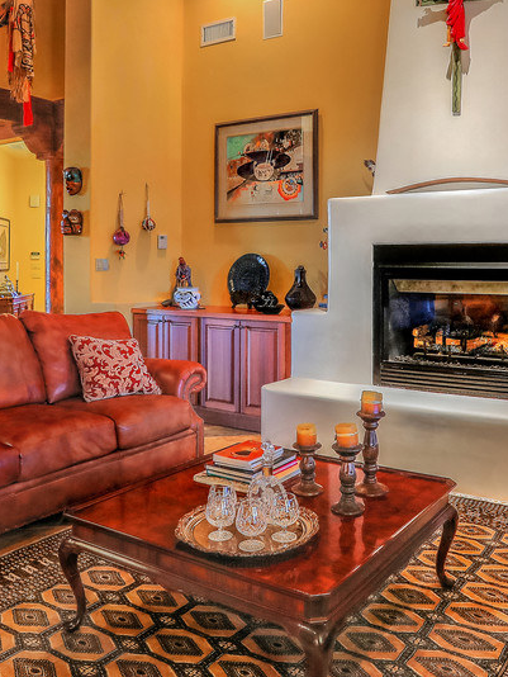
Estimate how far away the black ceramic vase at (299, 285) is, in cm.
511.7
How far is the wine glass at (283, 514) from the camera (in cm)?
213.3
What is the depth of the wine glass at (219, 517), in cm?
209.4
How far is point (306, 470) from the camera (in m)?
2.496
